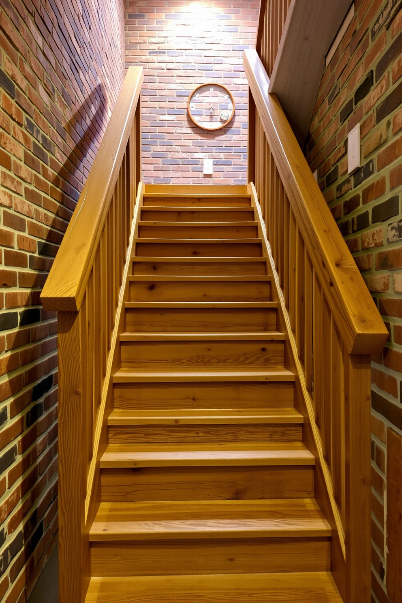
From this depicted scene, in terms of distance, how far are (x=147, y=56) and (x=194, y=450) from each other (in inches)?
167

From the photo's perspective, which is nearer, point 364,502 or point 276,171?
point 364,502

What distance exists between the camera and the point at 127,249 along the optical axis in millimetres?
2150

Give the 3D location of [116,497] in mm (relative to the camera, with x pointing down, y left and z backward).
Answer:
(697, 301, -1362)

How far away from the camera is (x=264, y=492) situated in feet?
4.51

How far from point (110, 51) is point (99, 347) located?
284cm

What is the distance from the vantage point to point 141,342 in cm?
178

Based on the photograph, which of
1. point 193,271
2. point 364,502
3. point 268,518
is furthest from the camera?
point 193,271

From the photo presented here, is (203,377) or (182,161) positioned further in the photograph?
(182,161)

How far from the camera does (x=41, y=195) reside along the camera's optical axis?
1470mm

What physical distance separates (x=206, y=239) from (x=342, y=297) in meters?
1.30

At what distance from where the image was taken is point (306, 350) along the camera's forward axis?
1.52 metres

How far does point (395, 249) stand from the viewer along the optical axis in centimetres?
108

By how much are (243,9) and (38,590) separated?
17.0ft

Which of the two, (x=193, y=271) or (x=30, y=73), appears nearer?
(x=30, y=73)

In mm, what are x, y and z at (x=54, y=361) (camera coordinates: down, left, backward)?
(248, 609, -1593)

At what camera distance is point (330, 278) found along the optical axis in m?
1.16

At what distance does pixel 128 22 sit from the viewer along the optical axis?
13.7 ft

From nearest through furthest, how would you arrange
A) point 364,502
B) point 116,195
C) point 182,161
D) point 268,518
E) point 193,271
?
point 364,502, point 268,518, point 116,195, point 193,271, point 182,161

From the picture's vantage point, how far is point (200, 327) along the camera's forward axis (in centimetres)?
192

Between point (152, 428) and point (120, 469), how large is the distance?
194 millimetres

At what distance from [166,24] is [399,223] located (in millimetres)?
4281

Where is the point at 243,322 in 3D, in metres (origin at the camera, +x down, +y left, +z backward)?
(0.10, -0.21, -1.93)
